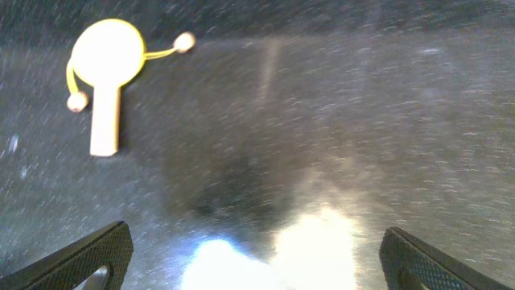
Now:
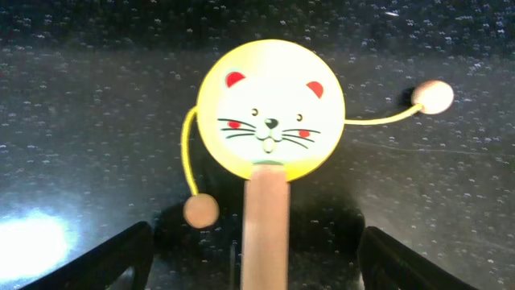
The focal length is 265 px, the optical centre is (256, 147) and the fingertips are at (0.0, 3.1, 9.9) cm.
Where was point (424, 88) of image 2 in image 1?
[179, 35]
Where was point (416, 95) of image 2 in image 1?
[175, 40]
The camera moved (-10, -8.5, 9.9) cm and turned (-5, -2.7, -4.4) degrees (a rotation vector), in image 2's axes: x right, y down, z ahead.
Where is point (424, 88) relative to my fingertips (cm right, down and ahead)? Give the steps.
In image 1: (179, 35)
Lens distortion: small
Corrected for the turn = (179, 35) rotated by (5, 2.7, 4.4) degrees = (199, 3)
Shift in x = 199 - 424 = -225 px
Pixels from centre = 199 - 256 = -57 px
Depth = (focal length * move right - pixels from centre * move ahead) / shift = (265 * (-10) - (-57) * 9.9) / (-225) = (-2650 - (-564.3)) / (-225) = -2085.7 / (-225) = 9.3 cm
Right of the camera = (x - centre x) * depth / focal length = (424 - 256) * 9.3 / 265 = 5.9 cm
Down from the camera = (y - centre y) * depth / focal length = (88 - 147) * 9.3 / 265 = -2.1 cm
From the fingertips = (right, down, depth) - fingertips = (5.9, -2.1, 9.3) - (0.0, 3.1, 9.9) = (5.9, -5.2, -0.6) cm
If I closed now, would that point be between the fingertips? no
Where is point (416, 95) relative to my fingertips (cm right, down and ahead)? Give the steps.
In image 1: (175, 40)
Lens distortion: small
Corrected for the turn = (175, 40) rotated by (5, 2.7, 4.4) degrees = (195, 8)
Shift in x = 195 - 416 = -221 px
Pixels from centre = 195 - 256 = -61 px
Depth = (focal length * move right - pixels from centre * move ahead) / shift = (265 * (-10) - (-61) * 9.9) / (-221) = (-2650 - (-603.9)) / (-221) = -2046.1 / (-221) = 9.3 cm
Right of the camera = (x - centre x) * depth / focal length = (416 - 256) * 9.3 / 265 = 5.6 cm
Down from the camera = (y - centre y) * depth / focal length = (95 - 147) * 9.3 / 265 = -1.8 cm
From the fingertips = (right, down, depth) - fingertips = (5.6, -1.8, 9.3) - (0.0, 3.1, 9.9) = (5.6, -4.9, -0.6) cm
If I closed now, would that point be between the fingertips? no
